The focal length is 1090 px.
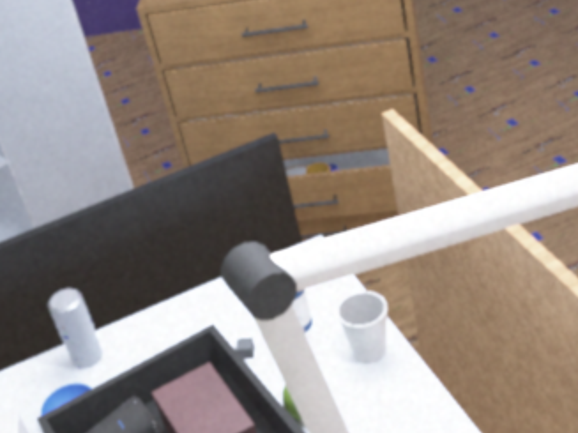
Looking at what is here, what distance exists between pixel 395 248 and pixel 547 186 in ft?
0.599

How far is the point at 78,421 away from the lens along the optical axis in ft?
5.365

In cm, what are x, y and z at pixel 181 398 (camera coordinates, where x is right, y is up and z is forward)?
(-15.6, -26.2, 157.9)

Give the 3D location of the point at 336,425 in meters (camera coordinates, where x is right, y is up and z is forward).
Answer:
(0.052, -0.228, 1.206)

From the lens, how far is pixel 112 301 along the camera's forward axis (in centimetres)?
203.8

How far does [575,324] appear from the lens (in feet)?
4.872

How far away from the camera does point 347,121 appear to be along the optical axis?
283.8cm

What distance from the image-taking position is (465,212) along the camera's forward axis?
111.7cm

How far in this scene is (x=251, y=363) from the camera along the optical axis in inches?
67.75

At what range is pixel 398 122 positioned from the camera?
6.025ft

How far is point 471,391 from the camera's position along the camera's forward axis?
201.7cm

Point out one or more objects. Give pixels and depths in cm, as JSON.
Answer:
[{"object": "can", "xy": [76, 327], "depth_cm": 172.2}, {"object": "cup", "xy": [370, 336], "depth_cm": 162.9}]
